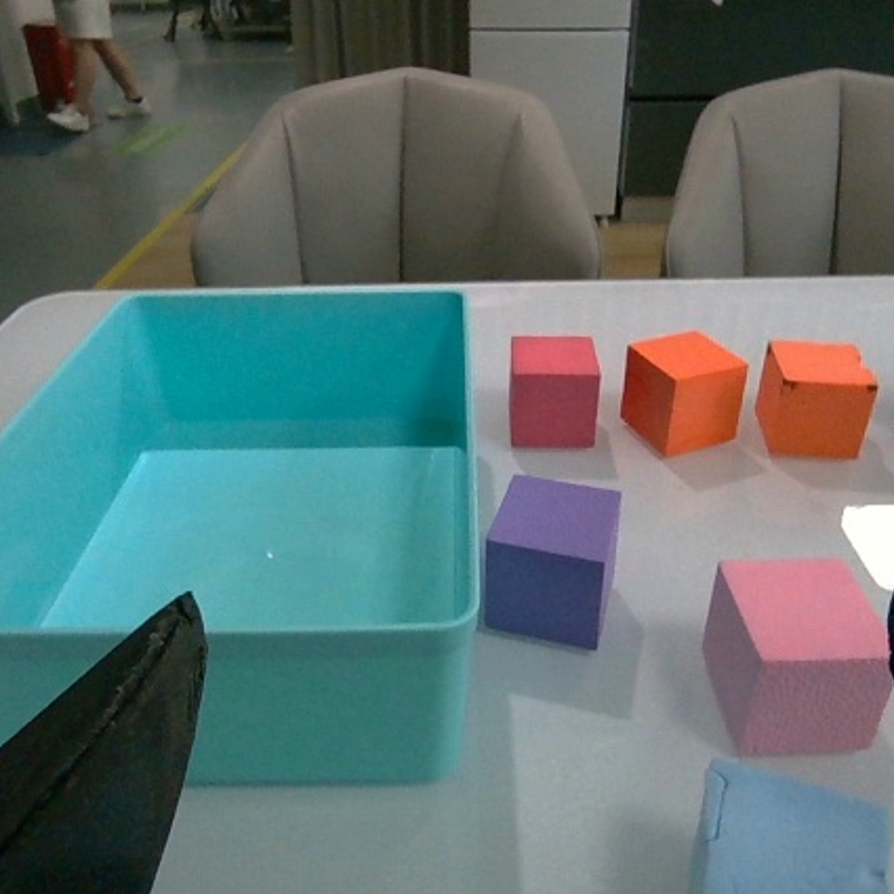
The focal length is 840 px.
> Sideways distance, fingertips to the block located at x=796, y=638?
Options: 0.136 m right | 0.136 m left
0.136 m right
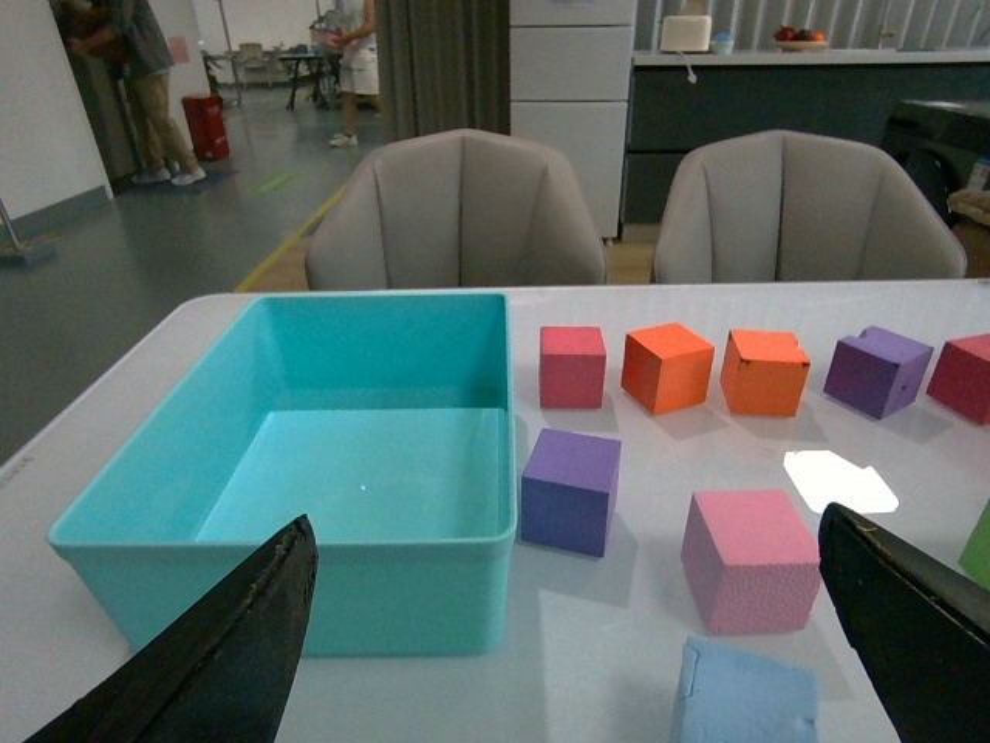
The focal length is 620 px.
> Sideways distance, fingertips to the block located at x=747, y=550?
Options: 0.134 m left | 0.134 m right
0.134 m right
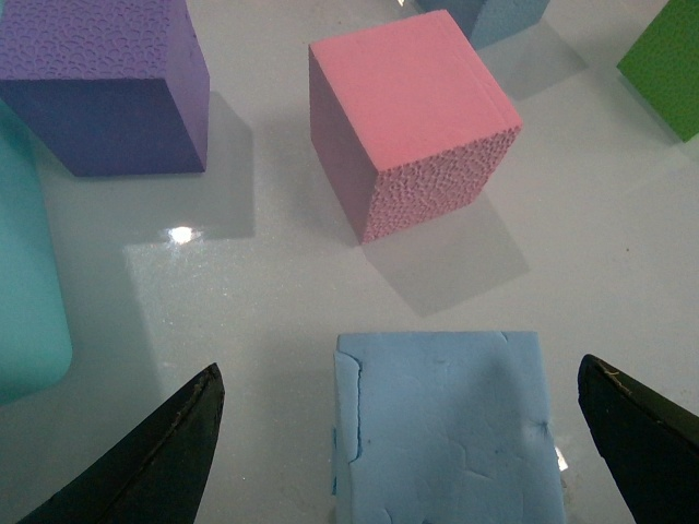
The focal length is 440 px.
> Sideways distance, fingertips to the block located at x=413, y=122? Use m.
0.013 m right
